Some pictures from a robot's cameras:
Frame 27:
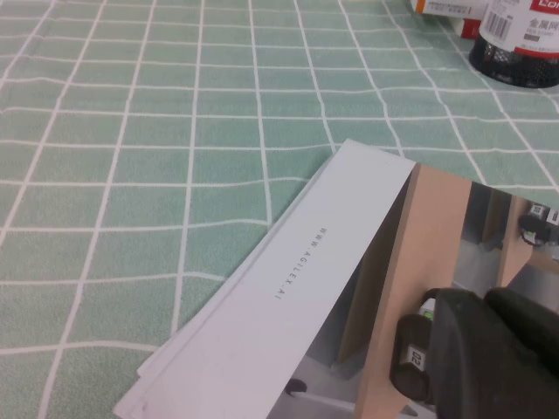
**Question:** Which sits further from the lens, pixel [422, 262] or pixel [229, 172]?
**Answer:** I think pixel [229, 172].

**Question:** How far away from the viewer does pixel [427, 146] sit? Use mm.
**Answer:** Roughly 383 millimetres from the viewpoint.

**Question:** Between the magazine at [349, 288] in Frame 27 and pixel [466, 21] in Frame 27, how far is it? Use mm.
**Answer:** It comes to 388 millimetres.

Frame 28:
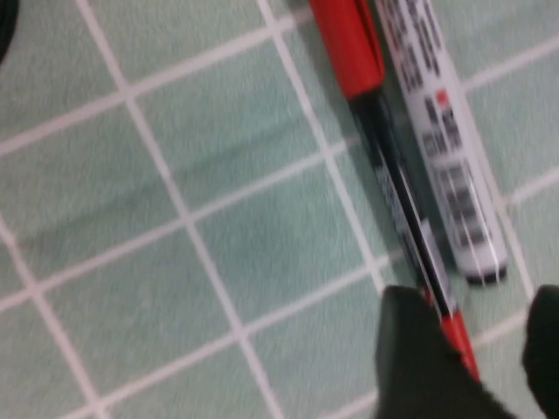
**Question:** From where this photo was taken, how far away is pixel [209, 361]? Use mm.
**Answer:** Around 160 millimetres.

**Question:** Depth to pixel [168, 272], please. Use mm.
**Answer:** Roughly 156 millimetres from the viewpoint.

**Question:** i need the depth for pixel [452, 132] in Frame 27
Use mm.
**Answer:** Roughly 401 millimetres from the viewpoint.

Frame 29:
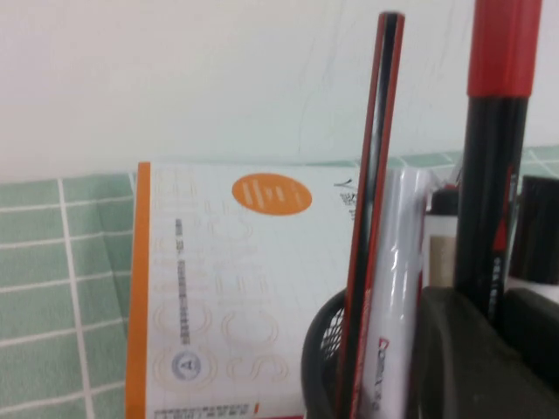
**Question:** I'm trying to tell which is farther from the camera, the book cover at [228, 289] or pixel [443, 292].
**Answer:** Looks like the book cover at [228, 289].

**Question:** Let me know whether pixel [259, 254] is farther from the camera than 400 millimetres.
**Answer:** no

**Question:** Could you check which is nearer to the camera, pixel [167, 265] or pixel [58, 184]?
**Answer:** Closer: pixel [167, 265]

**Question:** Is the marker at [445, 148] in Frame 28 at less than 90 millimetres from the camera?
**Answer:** no

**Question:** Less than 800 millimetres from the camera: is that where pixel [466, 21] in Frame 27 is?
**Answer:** yes

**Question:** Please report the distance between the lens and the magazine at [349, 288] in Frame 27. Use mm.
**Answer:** It's 273 millimetres away.

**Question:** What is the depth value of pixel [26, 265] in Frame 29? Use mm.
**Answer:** Roughly 310 millimetres.

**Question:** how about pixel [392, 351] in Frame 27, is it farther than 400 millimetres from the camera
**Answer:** no

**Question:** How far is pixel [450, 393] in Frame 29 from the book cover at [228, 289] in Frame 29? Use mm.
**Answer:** Estimated: 217 millimetres.

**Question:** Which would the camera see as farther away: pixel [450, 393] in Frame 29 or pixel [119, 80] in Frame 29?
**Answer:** Probably pixel [119, 80] in Frame 29.

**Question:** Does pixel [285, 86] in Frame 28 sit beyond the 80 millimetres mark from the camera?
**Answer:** yes

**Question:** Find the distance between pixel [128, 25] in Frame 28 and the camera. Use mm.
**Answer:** It's roughly 149 millimetres from the lens.

